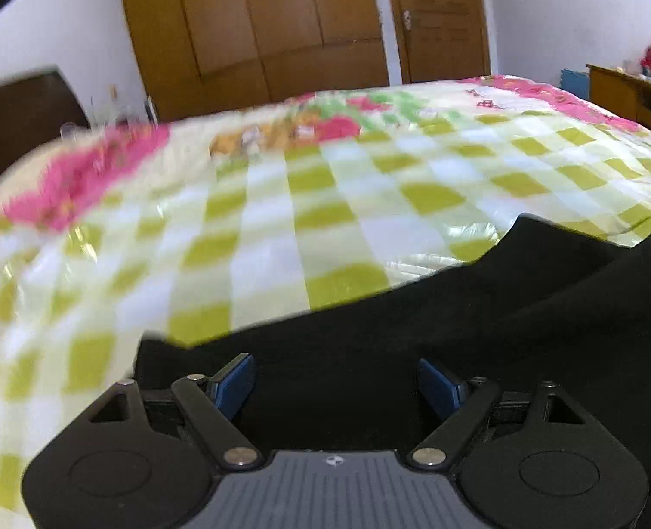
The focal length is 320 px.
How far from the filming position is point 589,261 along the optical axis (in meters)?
0.15

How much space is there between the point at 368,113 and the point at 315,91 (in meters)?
1.67

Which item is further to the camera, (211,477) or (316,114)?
(316,114)

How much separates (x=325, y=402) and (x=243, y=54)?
224.7 centimetres

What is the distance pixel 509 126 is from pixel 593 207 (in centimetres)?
25.5

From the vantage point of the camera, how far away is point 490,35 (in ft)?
7.04

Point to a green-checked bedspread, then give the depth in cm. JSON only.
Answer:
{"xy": [289, 203], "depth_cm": 34.1}

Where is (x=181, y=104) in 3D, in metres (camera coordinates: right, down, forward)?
(-1.001, -1.130, 1.874)

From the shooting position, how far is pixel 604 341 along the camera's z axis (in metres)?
0.12

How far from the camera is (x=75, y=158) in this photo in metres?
0.62

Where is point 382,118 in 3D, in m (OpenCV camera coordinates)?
(0.101, -0.268, 0.535)

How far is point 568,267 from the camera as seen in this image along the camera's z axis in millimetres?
155

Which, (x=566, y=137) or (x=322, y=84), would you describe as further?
(x=322, y=84)

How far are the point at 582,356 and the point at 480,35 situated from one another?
3.28 metres

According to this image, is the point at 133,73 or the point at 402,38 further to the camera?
the point at 402,38

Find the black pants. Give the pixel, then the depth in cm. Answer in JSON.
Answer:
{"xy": [418, 332], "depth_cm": 14.2}

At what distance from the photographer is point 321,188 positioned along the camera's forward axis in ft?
1.16

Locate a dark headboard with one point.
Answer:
[26, 112]

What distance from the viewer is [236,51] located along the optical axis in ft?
5.66

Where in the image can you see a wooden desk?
[624, 91]

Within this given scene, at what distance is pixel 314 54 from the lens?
181.5cm
